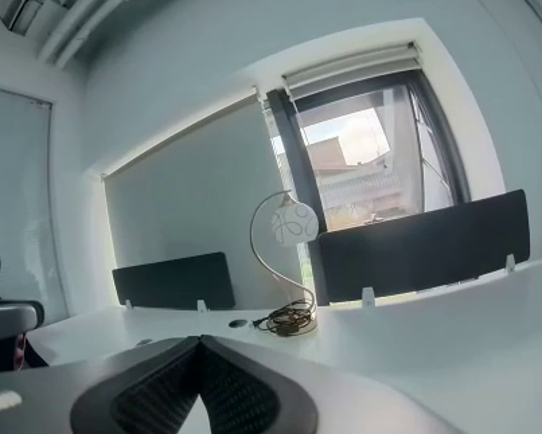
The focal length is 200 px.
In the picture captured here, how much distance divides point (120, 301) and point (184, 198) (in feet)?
2.458

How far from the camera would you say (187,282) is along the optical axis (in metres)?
0.790

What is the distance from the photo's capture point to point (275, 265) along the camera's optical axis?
899mm

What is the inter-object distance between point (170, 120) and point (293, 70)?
0.662 metres

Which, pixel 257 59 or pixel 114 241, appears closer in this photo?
pixel 257 59

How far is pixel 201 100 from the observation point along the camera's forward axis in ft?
2.933

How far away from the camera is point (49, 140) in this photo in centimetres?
82.3

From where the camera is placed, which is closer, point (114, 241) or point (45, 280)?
point (45, 280)

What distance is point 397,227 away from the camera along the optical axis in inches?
24.06

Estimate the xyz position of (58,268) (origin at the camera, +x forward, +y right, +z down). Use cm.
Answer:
(76.4, -125.3, 28.7)

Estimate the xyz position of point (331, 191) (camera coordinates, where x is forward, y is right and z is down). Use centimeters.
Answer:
(107.5, 31.1, -13.1)

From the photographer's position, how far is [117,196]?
114.8 centimetres

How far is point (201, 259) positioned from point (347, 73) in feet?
3.510

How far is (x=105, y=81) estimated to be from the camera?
1039 millimetres

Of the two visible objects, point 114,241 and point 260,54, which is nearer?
point 260,54

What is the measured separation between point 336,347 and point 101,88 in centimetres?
197.1

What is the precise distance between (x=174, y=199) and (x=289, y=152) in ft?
2.126

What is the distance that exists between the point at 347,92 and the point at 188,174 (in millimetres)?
899

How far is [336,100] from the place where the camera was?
976mm

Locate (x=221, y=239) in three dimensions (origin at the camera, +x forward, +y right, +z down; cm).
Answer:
(95.4, -23.6, 10.9)

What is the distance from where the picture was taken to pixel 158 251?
1.044 meters
